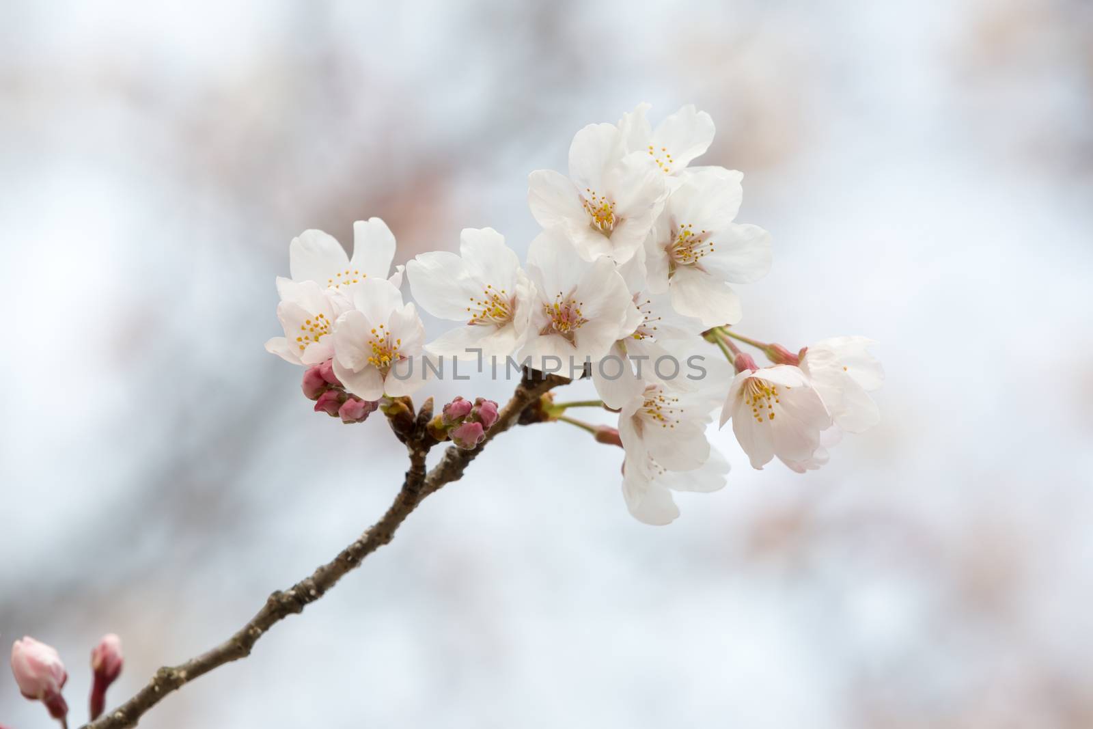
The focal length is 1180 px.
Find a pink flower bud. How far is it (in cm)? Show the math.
Position in the image: (39, 674)
Endpoints: (21, 641), (63, 717)
Size in the image = sqrt((63 - 21)**2 + (717 - 641)**2) = 87 px
Physical size ~ 2.5 cm
Depth = focal length * physical size / size in the image = 1180 * 2.5 / 87 = 33.9 cm
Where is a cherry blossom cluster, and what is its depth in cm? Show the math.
Position in the image: (589, 313)
Endpoints: (279, 283), (869, 344)
Size in the image = sqrt((869 - 279)**2 + (344 - 283)**2) = 593 px
Physical size ~ 14.5 cm
Depth = focal length * physical size / size in the image = 1180 * 14.5 / 593 = 28.9 cm
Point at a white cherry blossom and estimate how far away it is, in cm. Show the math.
Position in the image: (705, 248)
Endpoints: (704, 169), (708, 326)
Size in the image = sqrt((708 - 704)**2 + (326 - 169)**2) = 157 px
Physical size ~ 3.8 cm
Depth = focal length * physical size / size in the image = 1180 * 3.8 / 157 = 28.6 cm
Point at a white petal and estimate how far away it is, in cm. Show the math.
Position in the image: (703, 297)
Endpoints: (670, 279), (740, 318)
Size in the image = sqrt((740 - 670)**2 + (318 - 279)**2) = 80 px
Physical size ~ 1.9 cm
Depth = focal length * physical size / size in the image = 1180 * 1.9 / 80 = 28.0 cm
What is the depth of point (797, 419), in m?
0.283
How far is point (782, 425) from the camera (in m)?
0.285
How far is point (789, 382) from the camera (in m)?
0.278
